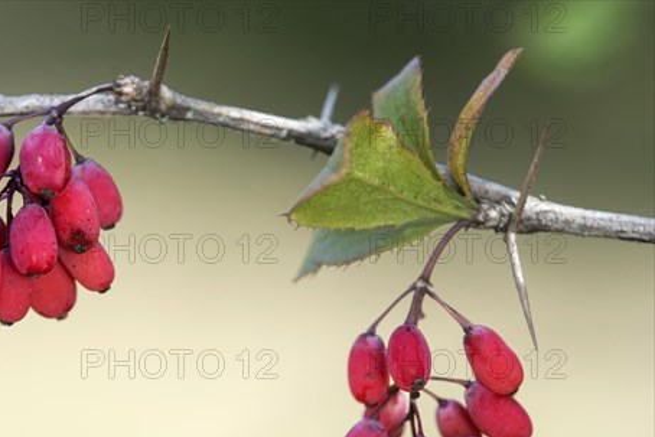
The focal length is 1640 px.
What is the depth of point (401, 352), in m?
0.20
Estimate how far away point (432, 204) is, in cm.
20.2
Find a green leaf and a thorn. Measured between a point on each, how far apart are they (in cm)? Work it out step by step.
Green leaf: pixel (375, 185), depth ≈ 19.6 cm
Thorn: pixel (514, 240), depth ≈ 20.4 cm
Difference across the image ≈ 1.9 cm
Depth difference = 20.4 - 19.6 = 0.8 cm
Distance = √(difference across the image² + depth difference²) = √(1.9² + 0.8²) = 2.1 cm
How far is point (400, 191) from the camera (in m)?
0.20
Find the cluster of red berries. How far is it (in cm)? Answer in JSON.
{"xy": [455, 423], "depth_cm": 22.0}
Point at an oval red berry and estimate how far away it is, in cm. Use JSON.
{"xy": [368, 369], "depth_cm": 20.7}
